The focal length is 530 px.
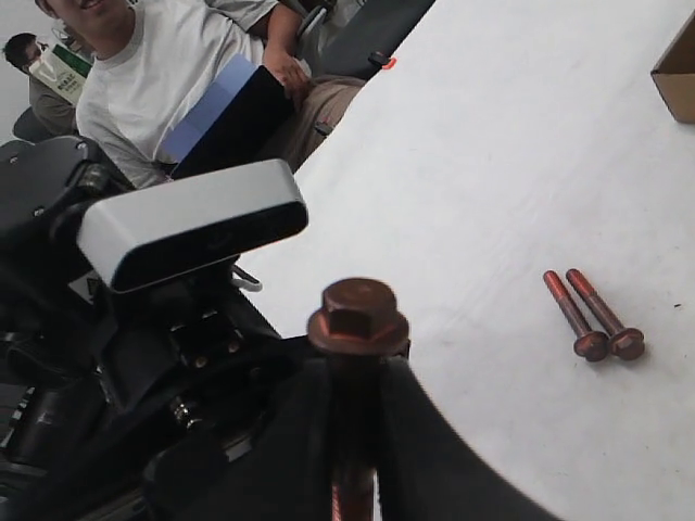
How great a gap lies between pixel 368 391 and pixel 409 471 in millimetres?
27

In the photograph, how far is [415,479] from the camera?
71mm

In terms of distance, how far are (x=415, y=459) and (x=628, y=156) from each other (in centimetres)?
36.8

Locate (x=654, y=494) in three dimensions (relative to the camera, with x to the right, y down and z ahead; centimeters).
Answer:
(14.7, 12.5, 26.1)

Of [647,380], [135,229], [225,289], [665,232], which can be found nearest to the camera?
[135,229]

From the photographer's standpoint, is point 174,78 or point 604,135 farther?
point 174,78

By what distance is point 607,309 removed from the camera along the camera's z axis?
31.9cm

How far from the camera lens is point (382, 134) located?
62.4cm

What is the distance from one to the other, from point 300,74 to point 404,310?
33.01 inches

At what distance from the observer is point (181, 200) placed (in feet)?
0.542

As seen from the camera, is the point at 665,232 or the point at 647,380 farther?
the point at 665,232

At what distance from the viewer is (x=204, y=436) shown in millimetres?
159

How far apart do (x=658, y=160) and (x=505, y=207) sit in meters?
0.111

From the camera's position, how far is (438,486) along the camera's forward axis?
0.228ft

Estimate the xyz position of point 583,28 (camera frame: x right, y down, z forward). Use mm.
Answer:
(210, -190, 490)

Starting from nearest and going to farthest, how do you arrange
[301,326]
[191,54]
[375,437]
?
1. [375,437]
2. [301,326]
3. [191,54]

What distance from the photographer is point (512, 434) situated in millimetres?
325

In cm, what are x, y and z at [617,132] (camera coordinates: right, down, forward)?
(19.6, -7.7, 39.8)

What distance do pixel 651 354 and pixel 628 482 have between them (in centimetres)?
7.0

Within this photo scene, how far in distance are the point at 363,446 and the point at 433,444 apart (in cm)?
3.0

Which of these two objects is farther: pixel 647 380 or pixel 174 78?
pixel 174 78

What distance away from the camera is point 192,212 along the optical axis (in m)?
0.164

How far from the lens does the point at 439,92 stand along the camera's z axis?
59.1 centimetres
